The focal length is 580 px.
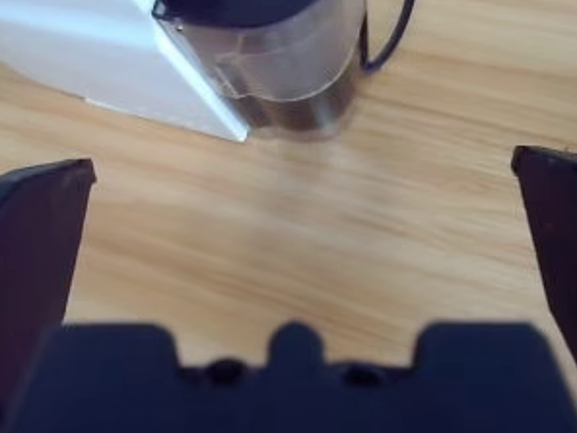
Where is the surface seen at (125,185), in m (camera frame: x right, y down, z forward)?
(-0.112, -0.021, 0.396)

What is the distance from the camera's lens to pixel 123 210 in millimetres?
393

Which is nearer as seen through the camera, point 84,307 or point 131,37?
point 131,37

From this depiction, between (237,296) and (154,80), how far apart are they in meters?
0.146

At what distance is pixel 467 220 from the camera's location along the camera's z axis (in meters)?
0.355

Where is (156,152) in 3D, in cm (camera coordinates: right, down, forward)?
(-9.1, -4.4, 39.7)

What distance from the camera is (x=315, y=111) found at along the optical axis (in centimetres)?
33.2

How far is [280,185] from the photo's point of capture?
37.8 centimetres

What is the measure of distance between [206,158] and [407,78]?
0.471ft

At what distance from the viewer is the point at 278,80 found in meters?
0.276

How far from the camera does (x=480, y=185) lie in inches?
14.07

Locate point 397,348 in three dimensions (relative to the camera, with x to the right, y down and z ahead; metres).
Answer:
(0.065, 0.079, 0.350)

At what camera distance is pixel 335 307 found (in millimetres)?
359

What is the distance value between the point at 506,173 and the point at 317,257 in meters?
0.128

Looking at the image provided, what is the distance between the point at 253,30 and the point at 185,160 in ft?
0.608

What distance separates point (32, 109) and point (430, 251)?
29.8 centimetres

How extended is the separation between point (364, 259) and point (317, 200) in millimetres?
48

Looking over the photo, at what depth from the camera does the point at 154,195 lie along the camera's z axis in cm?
39.2

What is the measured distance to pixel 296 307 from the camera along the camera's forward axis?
0.364m

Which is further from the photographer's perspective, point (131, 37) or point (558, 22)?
point (558, 22)
